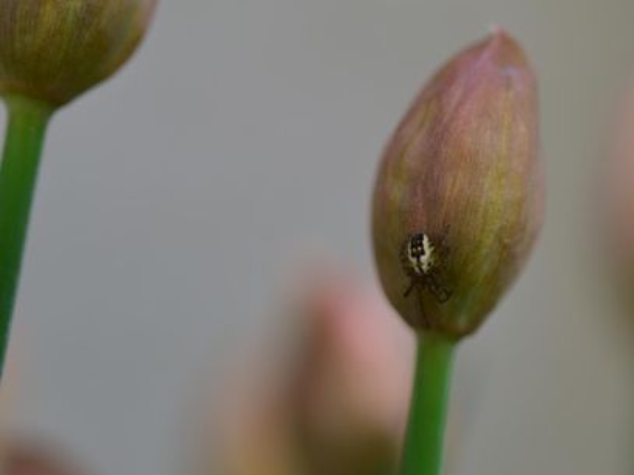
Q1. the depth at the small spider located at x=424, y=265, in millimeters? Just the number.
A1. 124

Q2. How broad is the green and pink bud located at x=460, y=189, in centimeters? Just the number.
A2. 1

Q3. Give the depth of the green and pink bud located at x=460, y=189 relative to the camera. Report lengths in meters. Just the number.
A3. 0.12

